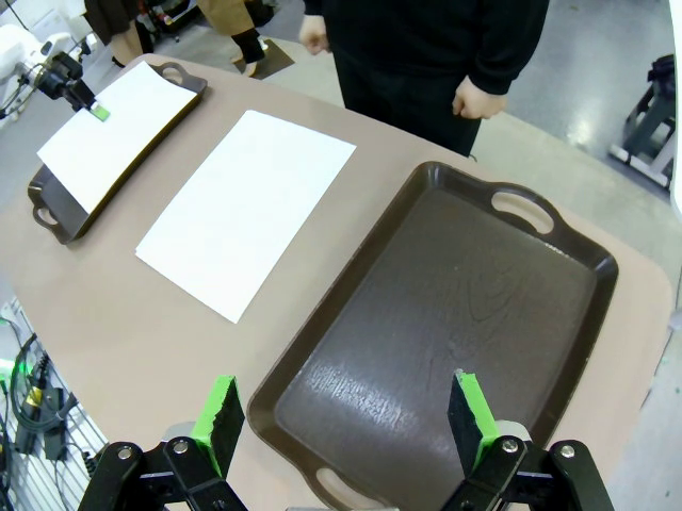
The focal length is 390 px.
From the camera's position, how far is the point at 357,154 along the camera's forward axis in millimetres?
525

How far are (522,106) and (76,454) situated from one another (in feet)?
7.031

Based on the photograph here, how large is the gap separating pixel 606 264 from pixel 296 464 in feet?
1.380

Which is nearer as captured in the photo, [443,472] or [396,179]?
[443,472]

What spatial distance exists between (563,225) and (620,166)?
1.576m

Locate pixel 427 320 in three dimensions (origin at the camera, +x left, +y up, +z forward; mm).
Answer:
(-94, -59, 414)

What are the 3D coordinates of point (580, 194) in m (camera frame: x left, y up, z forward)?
(-1.041, 0.320, 1.439)

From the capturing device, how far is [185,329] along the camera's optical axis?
1.505 ft

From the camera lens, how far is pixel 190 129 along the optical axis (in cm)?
60.7

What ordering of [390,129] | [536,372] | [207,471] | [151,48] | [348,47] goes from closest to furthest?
1. [207,471]
2. [536,372]
3. [390,129]
4. [348,47]
5. [151,48]

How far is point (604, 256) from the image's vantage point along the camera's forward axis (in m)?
0.390

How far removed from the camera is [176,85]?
26.18 inches

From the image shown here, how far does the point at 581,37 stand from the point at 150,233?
2730 mm

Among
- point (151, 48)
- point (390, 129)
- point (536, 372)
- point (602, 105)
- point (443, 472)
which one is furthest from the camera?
point (151, 48)

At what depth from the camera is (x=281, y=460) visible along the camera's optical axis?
1.250 feet

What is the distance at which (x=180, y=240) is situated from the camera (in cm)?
51.4

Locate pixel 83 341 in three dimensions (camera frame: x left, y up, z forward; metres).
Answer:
(0.388, -0.111, 0.476)

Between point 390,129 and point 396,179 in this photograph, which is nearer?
point 396,179

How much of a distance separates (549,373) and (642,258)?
22.4 centimetres

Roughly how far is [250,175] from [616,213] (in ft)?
5.213

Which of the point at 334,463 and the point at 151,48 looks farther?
the point at 151,48

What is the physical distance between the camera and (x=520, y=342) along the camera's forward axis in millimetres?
387

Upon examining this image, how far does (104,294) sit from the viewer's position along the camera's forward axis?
0.500m
